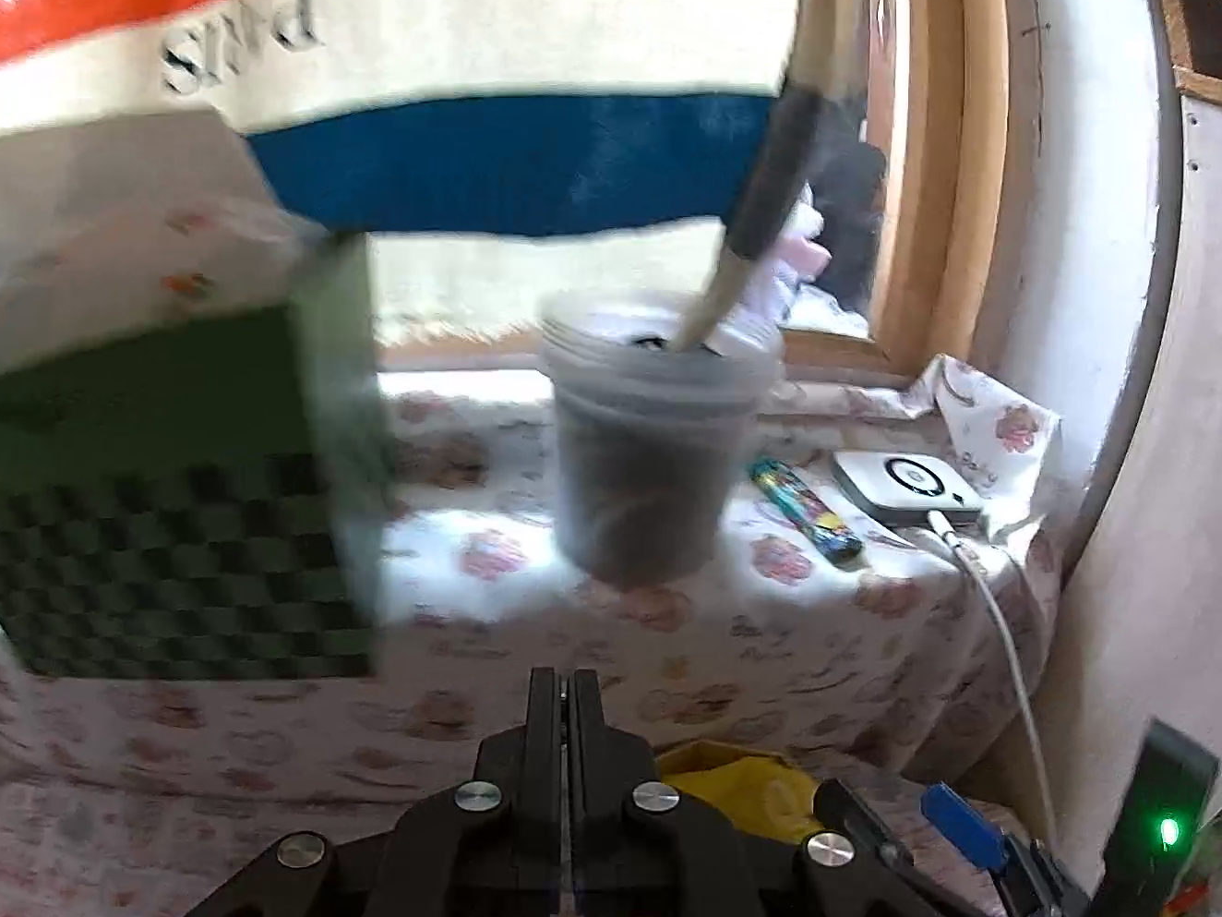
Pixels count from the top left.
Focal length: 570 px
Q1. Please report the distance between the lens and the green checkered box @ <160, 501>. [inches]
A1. Somewhere near 5.2 inches.

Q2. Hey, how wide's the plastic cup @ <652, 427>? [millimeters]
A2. It measures about 78 millimeters.

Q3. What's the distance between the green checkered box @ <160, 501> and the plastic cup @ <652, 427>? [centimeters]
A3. Around 16.0 centimeters, point to point.

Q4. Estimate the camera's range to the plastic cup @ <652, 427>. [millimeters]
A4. Estimated at 194 millimeters.

